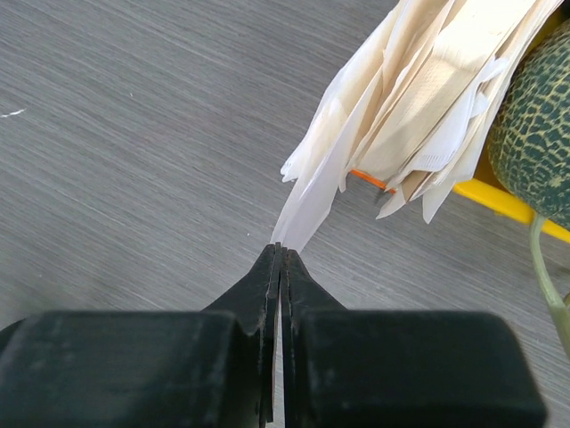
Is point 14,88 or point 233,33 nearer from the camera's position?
point 233,33

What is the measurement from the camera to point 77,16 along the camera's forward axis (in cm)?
29.0

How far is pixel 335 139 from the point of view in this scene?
0.155 m

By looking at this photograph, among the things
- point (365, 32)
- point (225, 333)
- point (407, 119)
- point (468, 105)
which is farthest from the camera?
point (365, 32)

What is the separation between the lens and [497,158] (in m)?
0.184

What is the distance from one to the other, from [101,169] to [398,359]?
322 millimetres

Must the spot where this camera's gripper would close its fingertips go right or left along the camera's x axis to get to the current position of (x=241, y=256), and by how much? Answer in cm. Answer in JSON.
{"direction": "left", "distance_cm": 3.5}

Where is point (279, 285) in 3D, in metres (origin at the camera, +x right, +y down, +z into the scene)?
(-0.002, 0.021, 0.100)

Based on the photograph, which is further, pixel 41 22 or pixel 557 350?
pixel 41 22

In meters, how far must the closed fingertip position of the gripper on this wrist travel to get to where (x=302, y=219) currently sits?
0.022

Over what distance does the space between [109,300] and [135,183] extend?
0.356 feet

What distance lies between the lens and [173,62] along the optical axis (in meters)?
0.285

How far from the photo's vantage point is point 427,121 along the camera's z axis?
0.622 feet

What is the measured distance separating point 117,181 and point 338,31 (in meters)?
0.220

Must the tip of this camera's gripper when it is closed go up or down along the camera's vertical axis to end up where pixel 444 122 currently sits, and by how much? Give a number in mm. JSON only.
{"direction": "up", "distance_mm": 62}

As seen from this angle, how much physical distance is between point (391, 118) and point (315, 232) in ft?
0.384

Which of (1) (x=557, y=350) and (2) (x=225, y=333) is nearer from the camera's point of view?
(2) (x=225, y=333)

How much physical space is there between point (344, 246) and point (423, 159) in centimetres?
13.2

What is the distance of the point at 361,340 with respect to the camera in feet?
0.107

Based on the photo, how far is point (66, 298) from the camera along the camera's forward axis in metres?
0.315

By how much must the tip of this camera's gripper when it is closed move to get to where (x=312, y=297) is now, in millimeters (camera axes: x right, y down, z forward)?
(9, 4, -59)

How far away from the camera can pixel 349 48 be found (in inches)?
10.55

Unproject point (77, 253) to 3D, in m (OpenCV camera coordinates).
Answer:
(-0.187, 0.036, 0.310)

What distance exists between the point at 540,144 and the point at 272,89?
0.188 meters

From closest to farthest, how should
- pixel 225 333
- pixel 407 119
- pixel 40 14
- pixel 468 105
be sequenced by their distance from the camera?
1. pixel 225 333
2. pixel 468 105
3. pixel 407 119
4. pixel 40 14

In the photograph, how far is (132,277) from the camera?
12.05 inches

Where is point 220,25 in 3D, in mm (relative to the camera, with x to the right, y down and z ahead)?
(-53, -151, 278)
